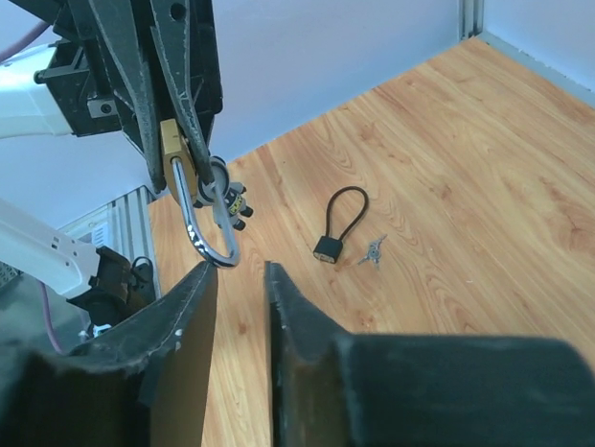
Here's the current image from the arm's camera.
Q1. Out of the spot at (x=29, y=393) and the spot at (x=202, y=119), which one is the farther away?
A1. The spot at (x=202, y=119)

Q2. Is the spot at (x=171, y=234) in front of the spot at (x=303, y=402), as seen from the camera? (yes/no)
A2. No

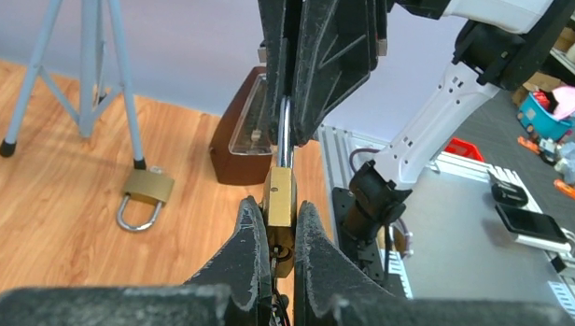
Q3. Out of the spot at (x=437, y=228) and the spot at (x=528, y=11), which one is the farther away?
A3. The spot at (x=437, y=228)

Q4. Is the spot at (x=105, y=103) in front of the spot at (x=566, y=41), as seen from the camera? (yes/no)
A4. Yes

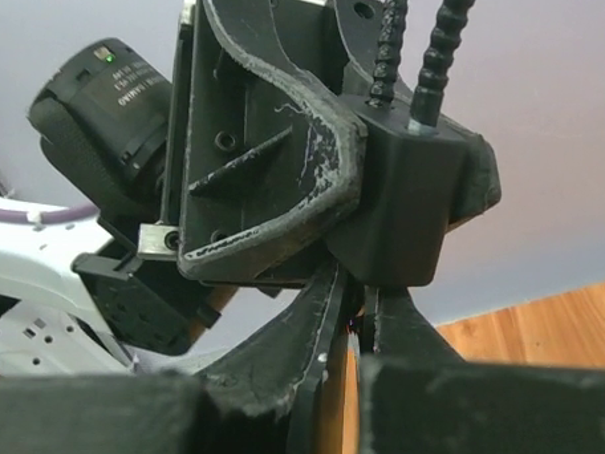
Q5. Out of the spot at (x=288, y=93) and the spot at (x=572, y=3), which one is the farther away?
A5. The spot at (x=572, y=3)

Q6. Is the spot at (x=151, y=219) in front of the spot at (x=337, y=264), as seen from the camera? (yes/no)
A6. No

